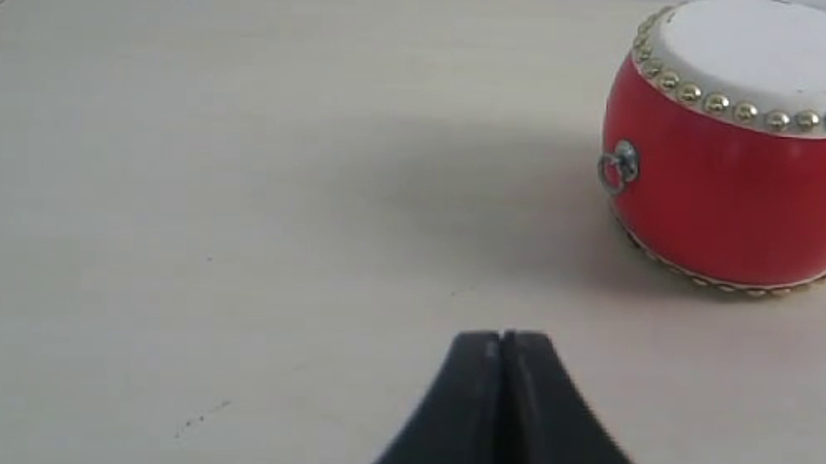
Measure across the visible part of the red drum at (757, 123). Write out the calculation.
Physical size ≈ 14.7 cm
Edge pixels: (727, 290), (779, 2)
Size in the image = √((779 - 727)² + (290 - 2)²) = 293 px
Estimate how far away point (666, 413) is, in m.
0.33
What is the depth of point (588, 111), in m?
0.53
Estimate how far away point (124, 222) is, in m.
0.42
